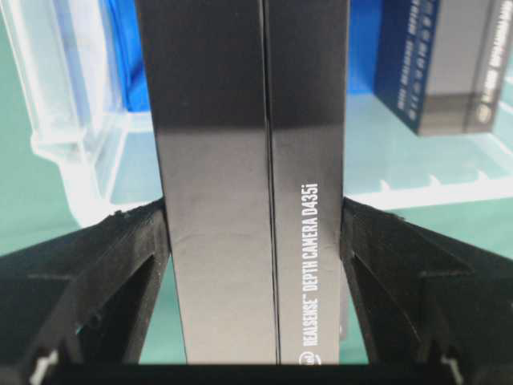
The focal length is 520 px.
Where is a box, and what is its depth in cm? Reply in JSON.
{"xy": [249, 160], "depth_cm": 14.5}
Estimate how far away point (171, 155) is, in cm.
14.2
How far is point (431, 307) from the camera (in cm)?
9.1
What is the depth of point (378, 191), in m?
0.30
